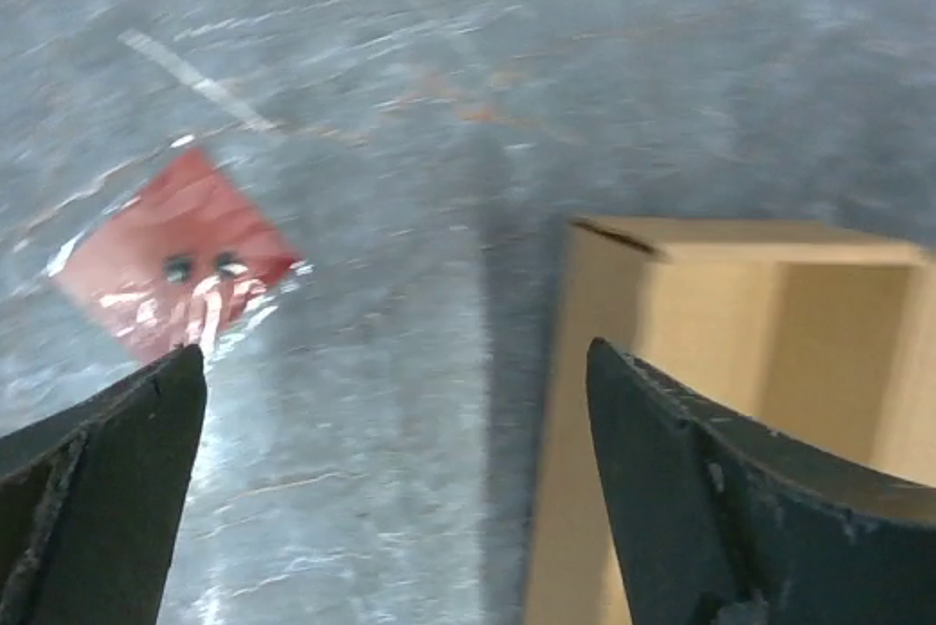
In the camera view, which way is the small dark-red packet at (168, 258) from the box at (717, 380): left or right?
A: right B: left
B
Ignoring horizontal offset, is the box at (717, 380) down or up from the small dark-red packet at (168, 258) in the frame?
A: down B: up
A
